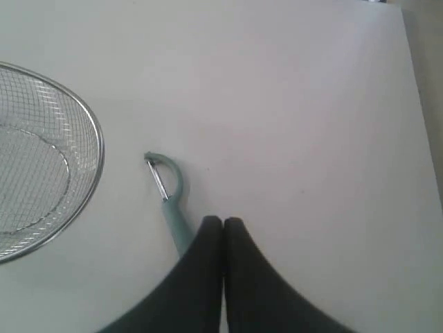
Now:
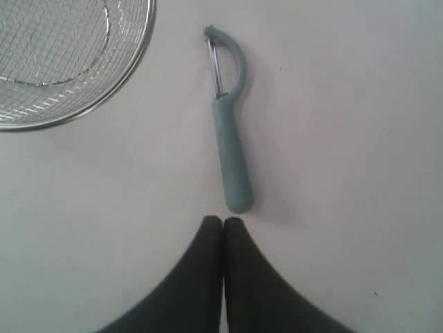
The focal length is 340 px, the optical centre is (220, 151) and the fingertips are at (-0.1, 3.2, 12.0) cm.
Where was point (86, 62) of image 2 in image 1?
[53, 202]
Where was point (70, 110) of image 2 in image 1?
[40, 239]
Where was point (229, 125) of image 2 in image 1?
[178, 219]
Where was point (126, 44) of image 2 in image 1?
[84, 179]
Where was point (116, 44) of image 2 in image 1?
[77, 182]
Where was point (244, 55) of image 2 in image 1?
[178, 166]
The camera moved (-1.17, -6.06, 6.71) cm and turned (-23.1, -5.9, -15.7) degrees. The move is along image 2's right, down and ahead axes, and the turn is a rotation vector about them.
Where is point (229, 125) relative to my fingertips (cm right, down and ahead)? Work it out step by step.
In image 1: (178, 219)
Lens distortion: small
Corrected for the turn = (178, 219) rotated by (23.1, 5.9, 15.7) degrees = (215, 72)
Disparity in y = 72 - 125 = -53 px
Pixels from centre = 72 - 151 = -79 px
Depth = (focal length · move down - pixels from centre · move ahead) / disparity = (340 · (-6.06) - (-79) · 6.71) / (-53) = (-2060.4 - (-530.09)) / (-53) = -1530.31 / (-53) = 28.9 cm
Right of the camera = (x - centre x) · depth / focal length = (229 - 220) · 28.9 / 340 = 0.8 cm
Down from the camera = (y - centre y) · depth / focal length = (125 - 151) · 28.9 / 340 = -2.2 cm
From the fingertips = (right, down, depth) - fingertips = (0.8, -2.2, 28.9) - (-0.1, 3.2, 12.0) = (0.9, -5.4, 16.9) cm
Between the fingers? no
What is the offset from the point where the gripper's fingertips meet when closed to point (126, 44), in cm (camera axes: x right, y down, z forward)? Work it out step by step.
In image 1: (84, 179)
Lens distortion: small
Corrected for the turn = (84, 179) rotated by (23.1, 5.9, 15.7) degrees = (132, 6)
Disparity in y = 6 - 44 = -38 px
Pixels from centre = 6 - 151 = -145 px
Depth = (focal length · move down - pixels from centre · move ahead) / disparity = (340 · (-6.06) - (-145) · 6.71) / (-38) = (-2060.4 - (-972.95)) / (-38) = -1087.45 / (-38) = 28.6 cm
Right of the camera = (x - centre x) · depth / focal length = (126 - 220) · 28.6 / 340 = -7.9 cm
Down from the camera = (y - centre y) · depth / focal length = (44 - 151) · 28.6 / 340 = -9.0 cm
From the fingertips = (right, down, depth) - fingertips = (-7.9, -9.0, 28.6) - (-0.1, 3.2, 12.0) = (-7.8, -12.2, 16.6) cm
Between the fingers? no
